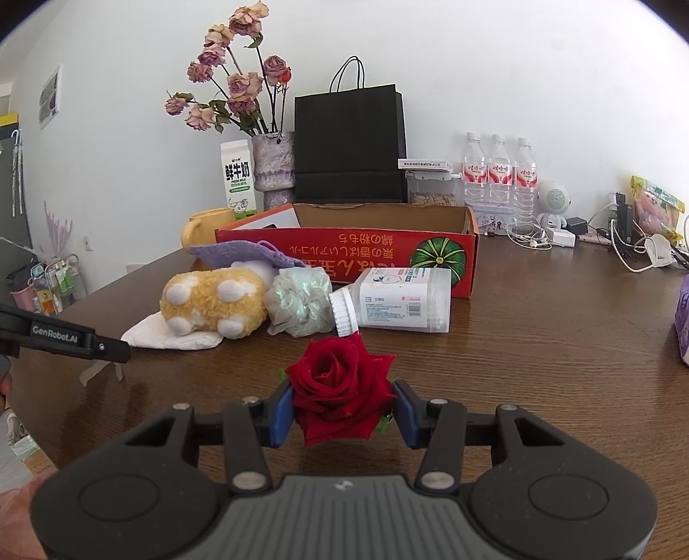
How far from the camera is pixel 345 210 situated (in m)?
0.55

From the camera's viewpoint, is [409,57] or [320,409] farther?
[409,57]

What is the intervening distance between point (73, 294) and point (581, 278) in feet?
7.41

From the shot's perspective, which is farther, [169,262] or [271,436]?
[169,262]

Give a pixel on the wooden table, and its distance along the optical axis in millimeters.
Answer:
(538, 388), 192 millimeters

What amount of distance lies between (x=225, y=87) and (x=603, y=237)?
1.12 metres

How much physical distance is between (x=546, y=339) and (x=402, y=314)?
0.14m

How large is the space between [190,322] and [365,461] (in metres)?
0.19

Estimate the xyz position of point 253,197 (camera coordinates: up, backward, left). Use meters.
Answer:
(0.278, -0.730, 0.224)

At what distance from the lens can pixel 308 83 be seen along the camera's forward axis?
2.276 feet

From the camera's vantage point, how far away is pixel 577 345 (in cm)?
23.1

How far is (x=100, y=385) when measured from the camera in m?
0.21

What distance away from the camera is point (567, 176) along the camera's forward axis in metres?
0.59

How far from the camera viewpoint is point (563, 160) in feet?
1.91

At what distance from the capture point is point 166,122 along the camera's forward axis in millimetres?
863

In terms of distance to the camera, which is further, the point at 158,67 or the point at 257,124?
the point at 158,67

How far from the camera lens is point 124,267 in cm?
122.9

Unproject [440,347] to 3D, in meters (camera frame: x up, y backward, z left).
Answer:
(-0.029, -0.249, -0.077)
